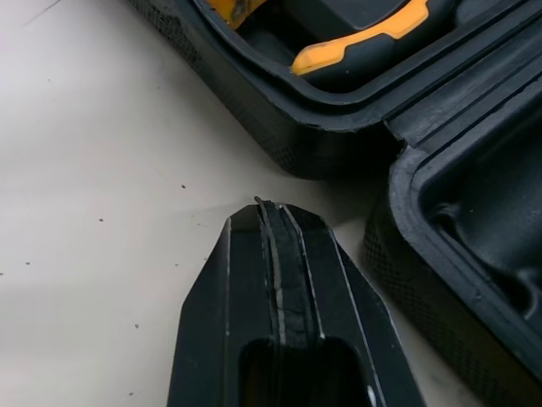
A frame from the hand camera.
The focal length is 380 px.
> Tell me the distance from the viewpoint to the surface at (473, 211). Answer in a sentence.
The surface at (473, 211) has a depth from the camera of 3.6 in.
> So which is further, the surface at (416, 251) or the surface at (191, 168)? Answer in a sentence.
Ranking the surface at (416, 251) and the surface at (191, 168) by depth, the farther comes out as the surface at (191, 168).
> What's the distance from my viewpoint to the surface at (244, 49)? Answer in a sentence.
Relative to the camera, the surface at (244, 49) sits at a depth of 3.6 in.
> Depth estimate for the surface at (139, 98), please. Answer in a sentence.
In this image, the depth of the surface at (139, 98) is roughly 4.5 in.
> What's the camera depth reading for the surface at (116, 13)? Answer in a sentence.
In camera coordinates, the surface at (116, 13) has a depth of 5.2 in.
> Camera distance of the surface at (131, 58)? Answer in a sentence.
The distance between the lens and the surface at (131, 58) is 4.8 in.
